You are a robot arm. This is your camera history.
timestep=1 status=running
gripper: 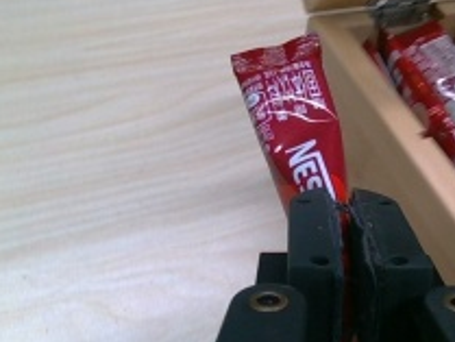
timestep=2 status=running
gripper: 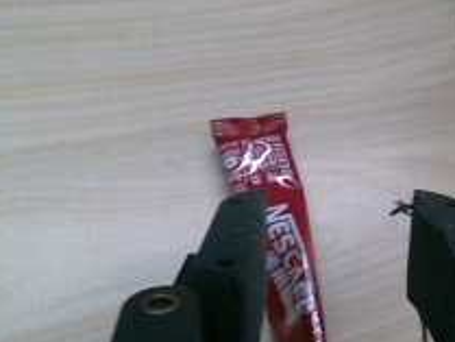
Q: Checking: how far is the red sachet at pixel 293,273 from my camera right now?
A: About 0.121 meters
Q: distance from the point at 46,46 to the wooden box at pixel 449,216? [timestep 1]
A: About 0.261 meters
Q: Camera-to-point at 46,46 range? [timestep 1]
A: About 0.311 meters
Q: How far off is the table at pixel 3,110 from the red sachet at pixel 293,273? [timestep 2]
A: About 0.128 meters
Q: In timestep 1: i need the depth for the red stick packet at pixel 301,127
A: About 0.110 meters
